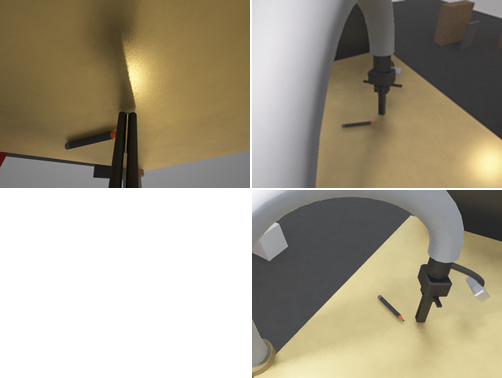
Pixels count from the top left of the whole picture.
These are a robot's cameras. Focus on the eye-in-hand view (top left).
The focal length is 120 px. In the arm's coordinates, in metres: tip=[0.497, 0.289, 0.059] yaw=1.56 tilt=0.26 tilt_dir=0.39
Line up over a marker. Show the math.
Marker: at (90, 139)
Spot straight below the gripper: (126, 113)
Offset right in the picture ≈ -0.052 m
Offset up in the picture ≈ -0.059 m
Picture right, in the arm's axes = (cos(yaw), sin(yaw)) = (cos(1.56), sin(1.56)) = (0.011, 1.000)
Picture up, in the arm's axes = (-sin(yaw), cos(yaw)) = (-1.000, 0.011)
Move = offset right · picture right + offset up · picture up = -0.052 · (0.011, 1.000) + (-0.059) · (-1.000, 0.011) = (0.058, -0.053) m
Goal = tip + move = (0.497, 0.289) + (0.058, -0.053) = (0.555, 0.236) m
Distance to move = √(0.058² + (-0.053)²) = 0.079 m
Already lined up (within 0.02 m)? 0.079 ≥ 0.02, so no
